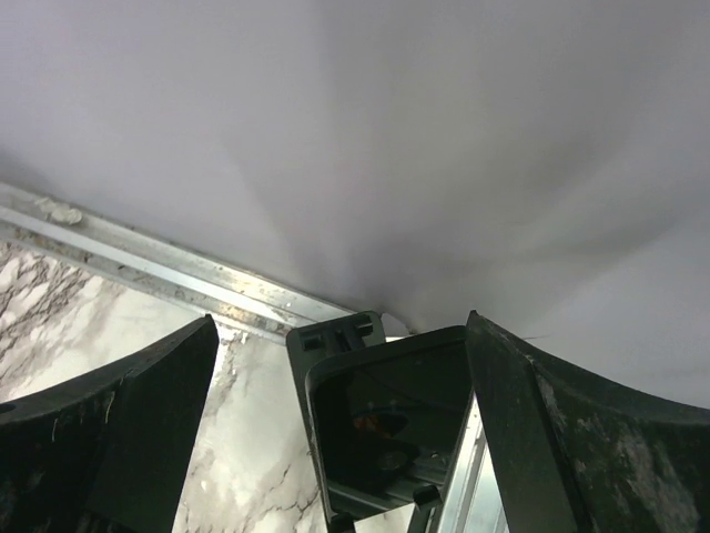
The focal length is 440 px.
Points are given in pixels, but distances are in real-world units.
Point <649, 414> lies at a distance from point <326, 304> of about 11 inches.
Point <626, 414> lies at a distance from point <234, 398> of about 11 inches.
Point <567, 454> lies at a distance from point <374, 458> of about 6 inches.
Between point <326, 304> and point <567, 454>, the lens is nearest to point <567, 454>.
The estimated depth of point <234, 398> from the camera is 12 inches.
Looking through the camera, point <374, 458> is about 8 inches away.
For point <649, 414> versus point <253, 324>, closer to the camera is point <649, 414>.
